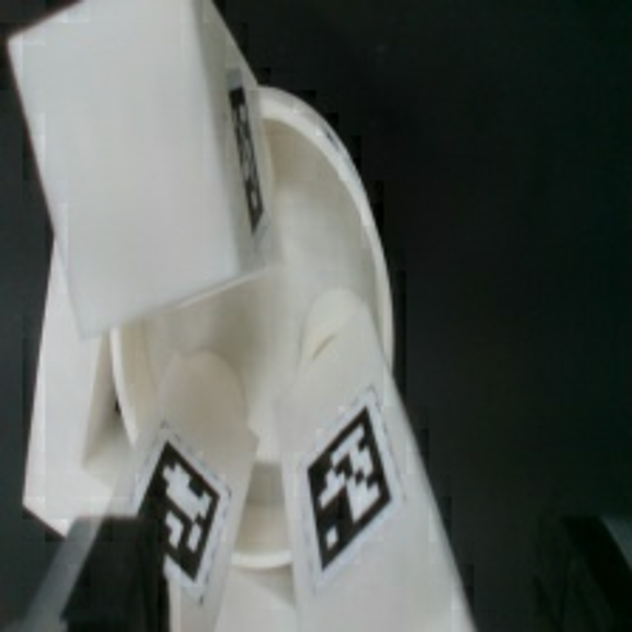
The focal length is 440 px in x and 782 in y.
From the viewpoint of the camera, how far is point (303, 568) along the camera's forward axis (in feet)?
0.369

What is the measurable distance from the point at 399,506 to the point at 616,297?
0.134 meters

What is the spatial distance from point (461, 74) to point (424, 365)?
0.068 metres

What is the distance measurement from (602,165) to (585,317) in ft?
0.116

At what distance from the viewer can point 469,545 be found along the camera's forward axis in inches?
8.12

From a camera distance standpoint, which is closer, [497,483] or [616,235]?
[616,235]

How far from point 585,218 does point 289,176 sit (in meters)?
0.119

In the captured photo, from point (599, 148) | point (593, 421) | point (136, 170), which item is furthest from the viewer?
point (593, 421)

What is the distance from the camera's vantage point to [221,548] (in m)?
0.138

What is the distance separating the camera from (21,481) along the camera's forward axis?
0.670 feet

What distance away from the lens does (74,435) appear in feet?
0.549

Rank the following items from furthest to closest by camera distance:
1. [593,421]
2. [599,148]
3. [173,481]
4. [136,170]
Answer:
[593,421] > [599,148] > [173,481] > [136,170]

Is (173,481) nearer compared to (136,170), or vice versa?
(136,170)

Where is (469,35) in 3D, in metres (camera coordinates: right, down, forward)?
(0.056, -0.058, 0.168)

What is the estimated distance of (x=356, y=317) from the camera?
0.457 feet

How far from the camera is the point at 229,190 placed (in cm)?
9.0

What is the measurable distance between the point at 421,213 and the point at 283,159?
58 mm

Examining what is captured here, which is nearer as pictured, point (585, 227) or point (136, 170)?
point (136, 170)

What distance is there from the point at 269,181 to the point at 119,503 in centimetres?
7.0

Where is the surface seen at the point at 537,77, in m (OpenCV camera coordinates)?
(0.083, -0.050, 0.170)

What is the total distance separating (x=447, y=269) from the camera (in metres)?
0.184

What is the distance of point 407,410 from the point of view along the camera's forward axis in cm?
19.5

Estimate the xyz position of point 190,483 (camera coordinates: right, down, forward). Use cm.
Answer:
(-4.1, 3.1, 14.1)
